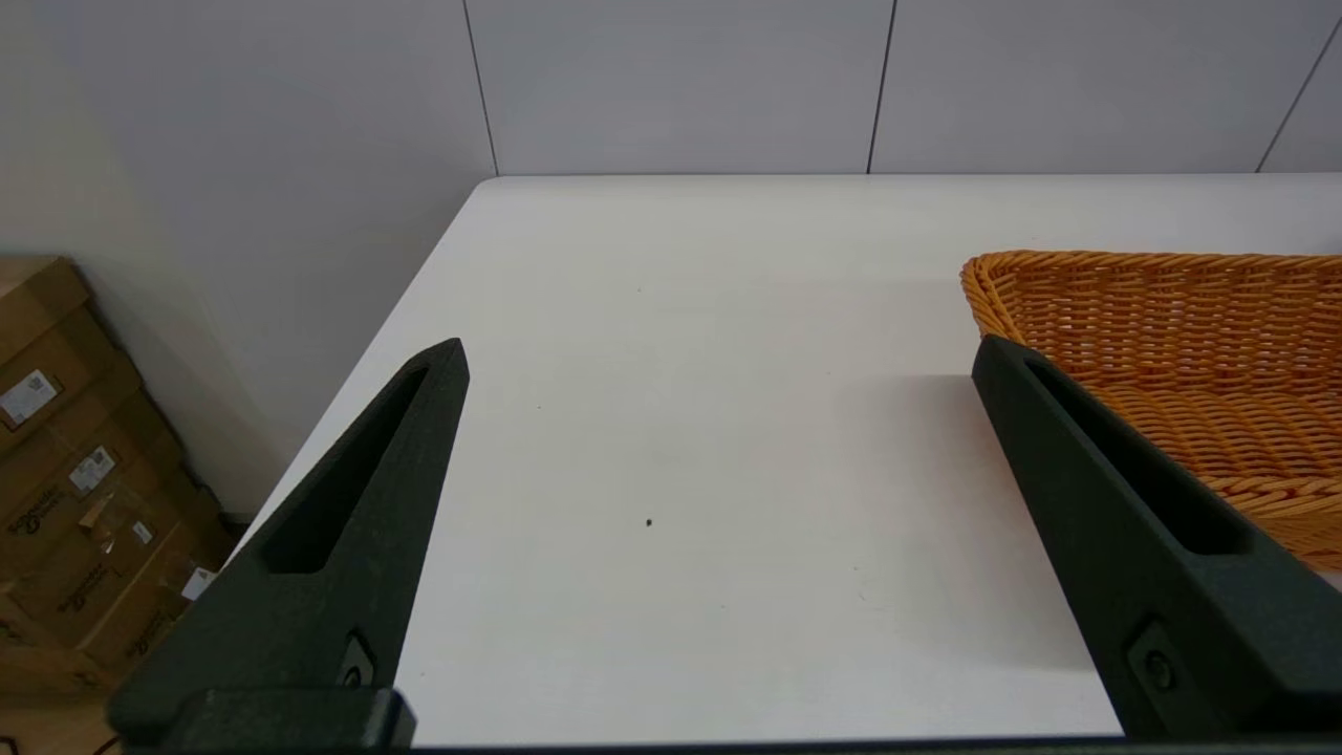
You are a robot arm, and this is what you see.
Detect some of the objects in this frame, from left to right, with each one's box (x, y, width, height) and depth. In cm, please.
- brown cardboard box: [0, 308, 115, 147]; 86.0 cm
- brown cardboard box: [0, 256, 88, 108]; 83.9 cm
- brown cardboard box: [0, 392, 171, 184]; 86.5 cm
- brown cardboard box: [0, 470, 195, 177]; 94.6 cm
- brown cardboard box: [0, 354, 140, 158]; 86.0 cm
- brown cardboard box: [80, 525, 141, 152]; 105.4 cm
- brown wicker basket: [961, 251, 381, 318]; 42.2 cm

